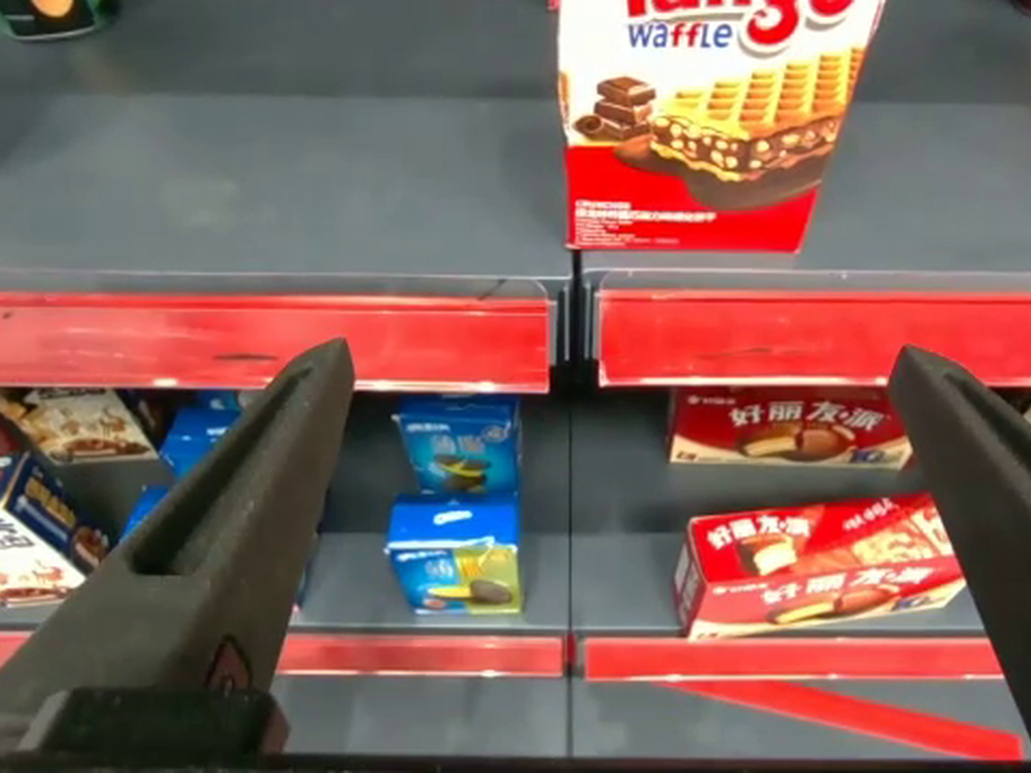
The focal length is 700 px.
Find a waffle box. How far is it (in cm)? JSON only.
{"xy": [705, 84], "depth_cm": 22.9}
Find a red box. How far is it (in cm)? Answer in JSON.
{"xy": [787, 567], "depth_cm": 51.1}
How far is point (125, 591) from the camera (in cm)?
7.3
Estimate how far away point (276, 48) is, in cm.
40.4
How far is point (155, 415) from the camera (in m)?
0.636
